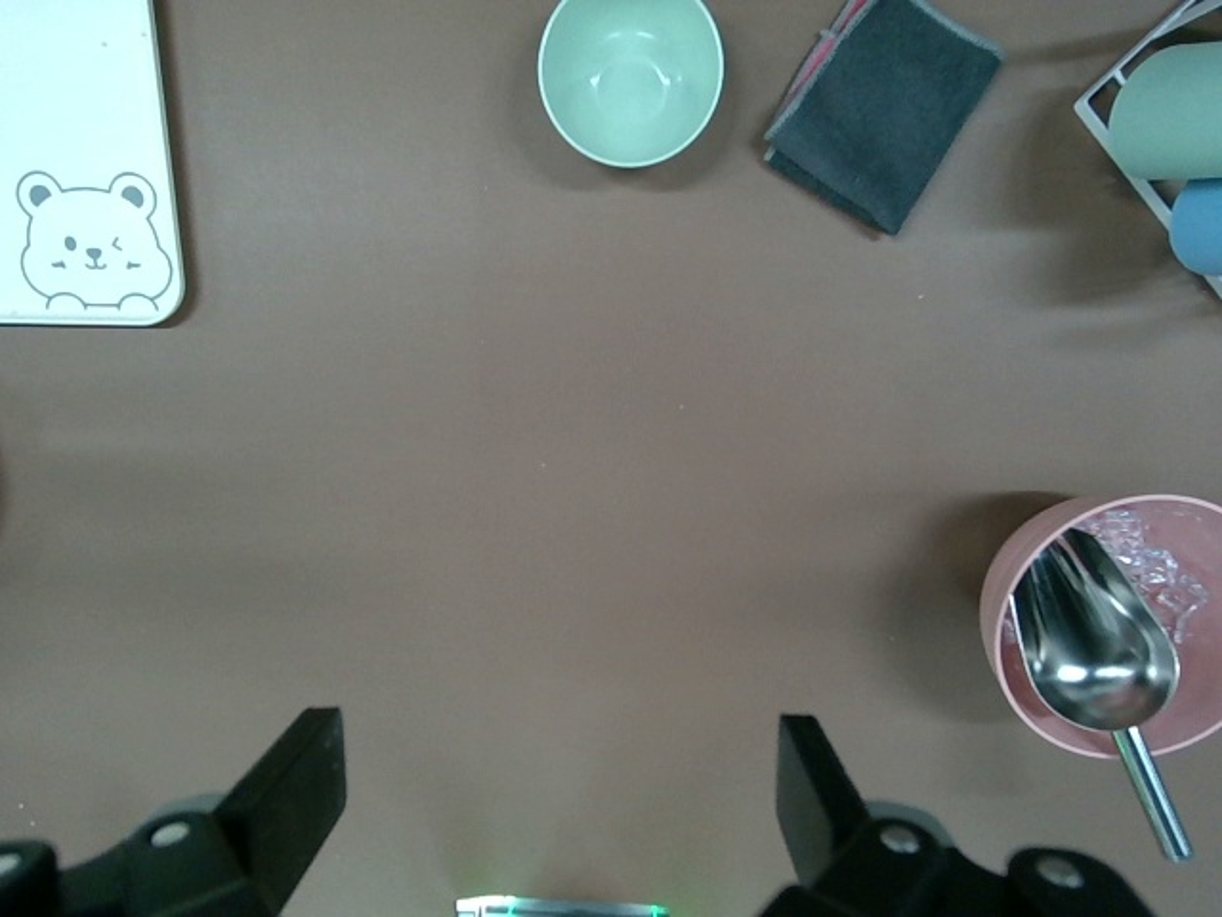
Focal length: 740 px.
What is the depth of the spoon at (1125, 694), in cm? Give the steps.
Real span ~ 8.1 cm
Endpoints: (1082, 727), (1177, 657)
Apparent span = sqrt((1177 - 1082)**2 + (727 - 657)**2) = 118 px
Depth = focal length * real span / apparent span = 740 * 8.1 / 118 = 50.8 cm
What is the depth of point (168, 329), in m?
0.569
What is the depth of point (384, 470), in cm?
58.8
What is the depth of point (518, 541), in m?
0.597
